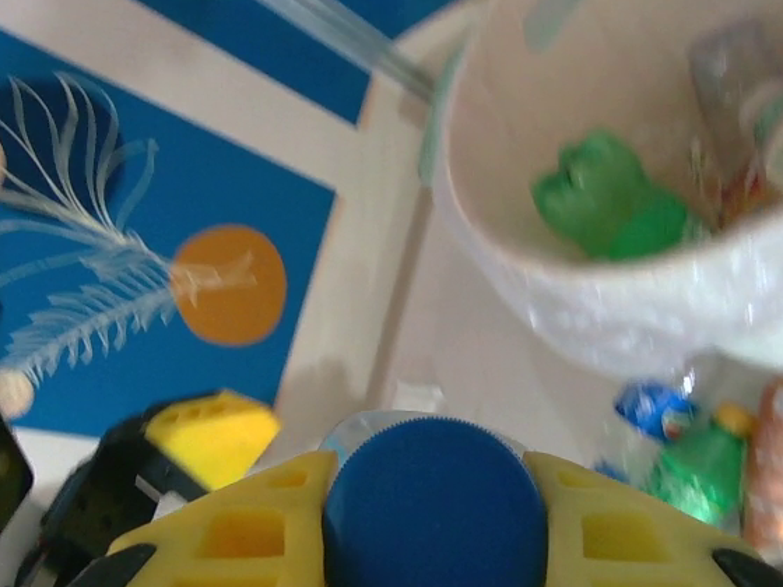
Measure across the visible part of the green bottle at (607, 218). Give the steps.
Real span ≈ 5.5 cm
Edges: (581, 245), (648, 178)
Span in the image = √((648 − 581)² + (245 − 178)²) = 95 px
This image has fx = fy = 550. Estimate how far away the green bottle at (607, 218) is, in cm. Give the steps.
Depth = focal length × real span / span in the image = 550 × 5.5 / 95 = 31.8 cm
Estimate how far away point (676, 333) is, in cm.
22.3
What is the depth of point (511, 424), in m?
0.606
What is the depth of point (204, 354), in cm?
71.5
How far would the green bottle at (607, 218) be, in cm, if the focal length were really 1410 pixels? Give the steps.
Depth = focal length × real span / span in the image = 1410 × 5.5 / 95 = 81.6 cm
